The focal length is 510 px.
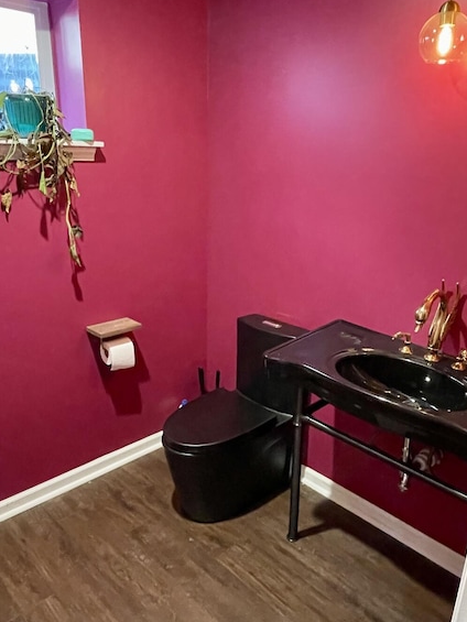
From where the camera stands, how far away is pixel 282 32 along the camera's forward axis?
6.68 ft

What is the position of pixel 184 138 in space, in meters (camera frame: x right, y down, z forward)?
(-0.22, -0.79, 2.39)

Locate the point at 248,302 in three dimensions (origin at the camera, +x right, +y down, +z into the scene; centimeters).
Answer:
(7, -4, 249)

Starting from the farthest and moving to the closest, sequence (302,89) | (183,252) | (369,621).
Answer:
(183,252)
(302,89)
(369,621)

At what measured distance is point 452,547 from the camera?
1890 millimetres

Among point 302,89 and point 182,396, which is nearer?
point 302,89

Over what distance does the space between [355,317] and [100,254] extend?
1.11 meters

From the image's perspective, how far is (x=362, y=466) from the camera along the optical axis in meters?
2.15

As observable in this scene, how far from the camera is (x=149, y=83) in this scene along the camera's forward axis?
2209 millimetres

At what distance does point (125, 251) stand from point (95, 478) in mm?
1088

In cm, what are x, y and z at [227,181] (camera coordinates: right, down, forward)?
(-3, -61, 243)

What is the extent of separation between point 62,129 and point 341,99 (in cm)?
104

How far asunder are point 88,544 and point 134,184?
59.9 inches

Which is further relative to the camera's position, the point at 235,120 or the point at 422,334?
the point at 235,120

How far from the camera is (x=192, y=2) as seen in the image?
225 centimetres

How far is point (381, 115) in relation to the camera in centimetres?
181

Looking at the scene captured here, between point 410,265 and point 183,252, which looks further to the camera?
point 183,252

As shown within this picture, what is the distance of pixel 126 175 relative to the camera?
223 cm

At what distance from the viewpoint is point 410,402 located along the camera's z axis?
1557 millimetres

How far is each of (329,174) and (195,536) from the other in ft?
5.13

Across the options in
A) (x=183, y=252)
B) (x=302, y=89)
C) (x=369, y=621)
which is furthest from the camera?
(x=183, y=252)

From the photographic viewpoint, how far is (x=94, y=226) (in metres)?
2.17

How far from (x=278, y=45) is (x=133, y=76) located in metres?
0.60
